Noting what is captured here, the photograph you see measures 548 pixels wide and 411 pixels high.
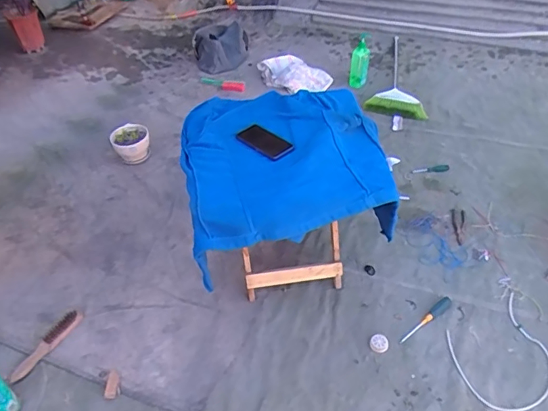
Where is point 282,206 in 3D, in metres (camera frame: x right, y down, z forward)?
(0.019, 0.002, 1.092)

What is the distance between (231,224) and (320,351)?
51.3 cm

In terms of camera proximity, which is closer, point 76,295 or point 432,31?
point 76,295

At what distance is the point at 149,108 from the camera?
6.859 ft

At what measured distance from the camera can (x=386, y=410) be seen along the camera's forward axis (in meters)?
1.221

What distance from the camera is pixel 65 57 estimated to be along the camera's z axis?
7.631 feet

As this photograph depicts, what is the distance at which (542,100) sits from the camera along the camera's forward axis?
1.913 metres

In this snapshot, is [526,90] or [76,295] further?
[526,90]

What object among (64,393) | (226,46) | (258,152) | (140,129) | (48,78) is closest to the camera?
(258,152)

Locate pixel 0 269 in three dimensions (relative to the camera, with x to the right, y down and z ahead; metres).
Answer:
(-0.981, 0.229, 1.708)

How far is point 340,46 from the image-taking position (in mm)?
2196

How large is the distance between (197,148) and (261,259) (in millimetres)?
505

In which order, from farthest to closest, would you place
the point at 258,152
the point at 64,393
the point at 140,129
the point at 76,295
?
the point at 140,129
the point at 76,295
the point at 64,393
the point at 258,152

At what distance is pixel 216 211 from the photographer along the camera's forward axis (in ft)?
3.529

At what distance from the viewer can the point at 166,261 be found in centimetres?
161.2

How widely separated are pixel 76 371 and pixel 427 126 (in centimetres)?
150.3

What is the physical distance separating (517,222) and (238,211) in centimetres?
100.1

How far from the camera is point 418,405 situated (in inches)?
48.11

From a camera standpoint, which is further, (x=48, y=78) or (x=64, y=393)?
(x=48, y=78)

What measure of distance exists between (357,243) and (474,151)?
592 mm

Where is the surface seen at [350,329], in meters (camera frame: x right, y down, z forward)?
(0.220, 0.359, 1.378)

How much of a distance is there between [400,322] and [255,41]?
4.777ft

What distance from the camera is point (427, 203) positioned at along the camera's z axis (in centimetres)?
164.3
